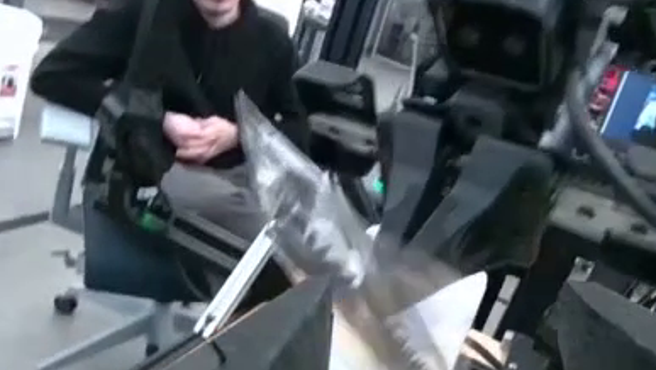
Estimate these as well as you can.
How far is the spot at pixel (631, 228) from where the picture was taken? I'd estimate 7.8 inches.
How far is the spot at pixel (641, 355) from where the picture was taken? I'd estimate 2.8 inches.
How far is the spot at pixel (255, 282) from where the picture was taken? I'd estimate 26.9 inches.
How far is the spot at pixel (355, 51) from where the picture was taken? I'd estimate 23.3 inches.
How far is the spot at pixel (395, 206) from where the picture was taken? I'd estimate 8.1 inches.
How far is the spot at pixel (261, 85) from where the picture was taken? I'd estimate 50.0 inches.
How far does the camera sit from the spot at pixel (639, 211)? Maybe 7.1 inches.
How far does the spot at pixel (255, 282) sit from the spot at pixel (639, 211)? ~21.6 inches
